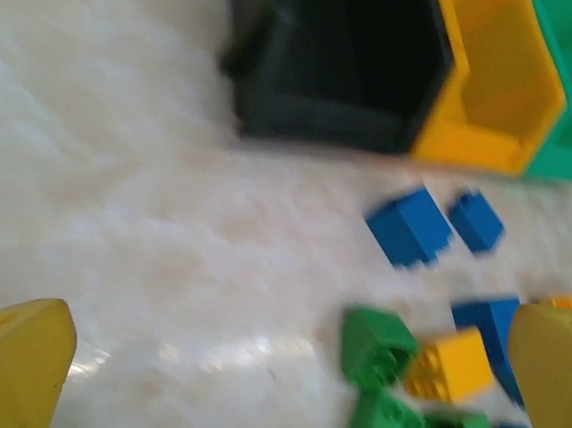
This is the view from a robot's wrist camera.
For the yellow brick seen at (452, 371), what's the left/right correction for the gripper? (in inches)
The horizontal offset in the image from the tool tip to the yellow brick seen at (452, 371) is 3.5 inches right.
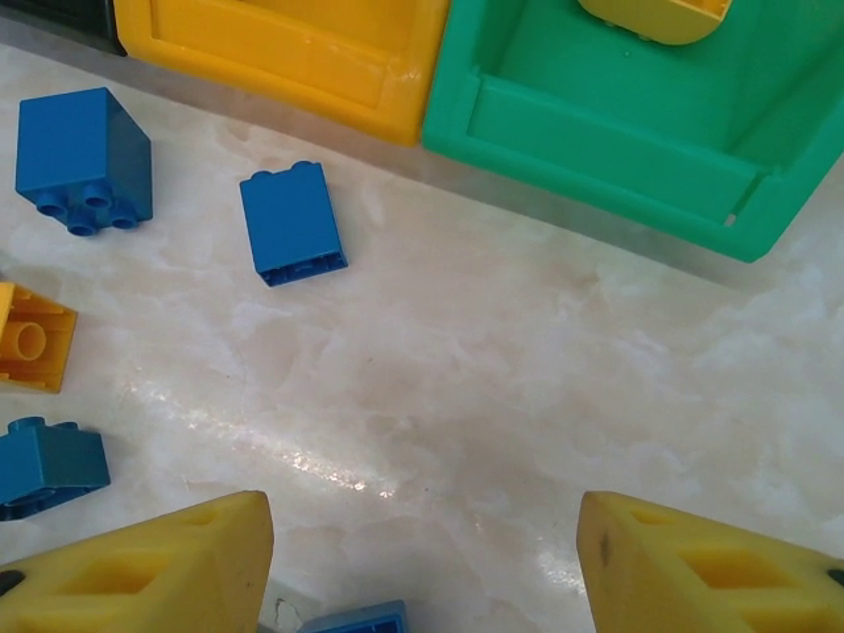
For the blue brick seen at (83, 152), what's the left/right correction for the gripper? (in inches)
The horizontal offset in the image from the tool tip to the blue brick seen at (83, 152) is 4.7 inches left.
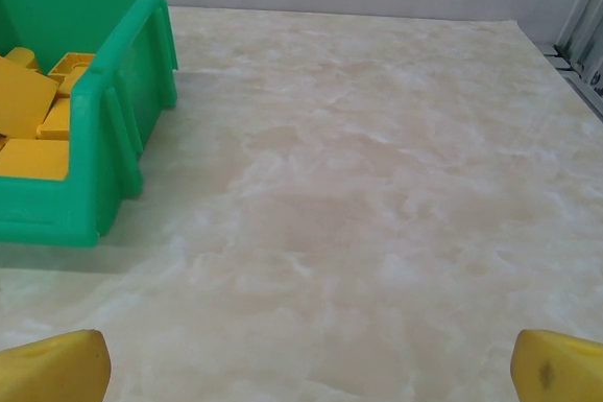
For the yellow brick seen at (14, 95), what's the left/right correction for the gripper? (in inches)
The horizontal offset in the image from the tool tip to the yellow brick seen at (14, 95) is 6.3 inches left.
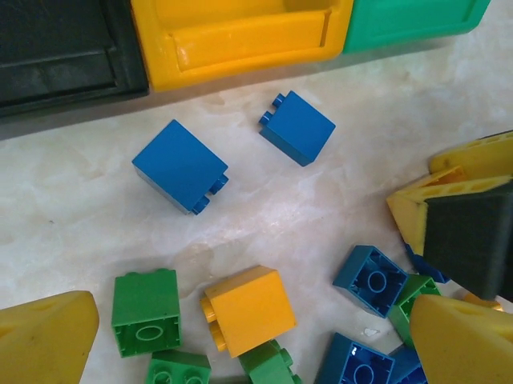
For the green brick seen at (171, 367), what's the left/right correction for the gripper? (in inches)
The horizontal offset in the image from the tool tip to the green brick seen at (171, 367) is 1.6 inches left.
